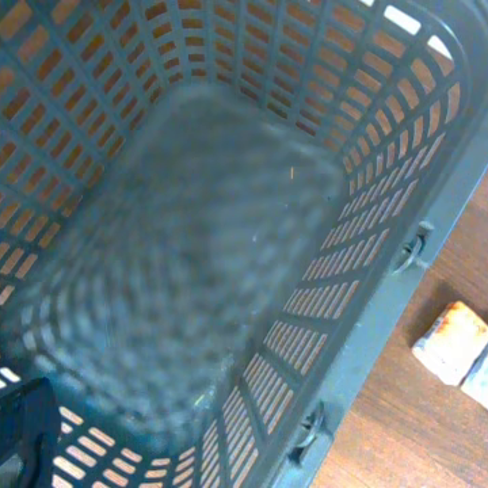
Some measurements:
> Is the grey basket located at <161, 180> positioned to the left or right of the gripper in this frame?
Left.
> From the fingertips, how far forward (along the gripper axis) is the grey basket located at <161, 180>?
38.2 centimeters.
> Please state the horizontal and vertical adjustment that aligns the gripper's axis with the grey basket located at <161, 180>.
Left by 12.5 centimeters / down by 7.4 centimeters.
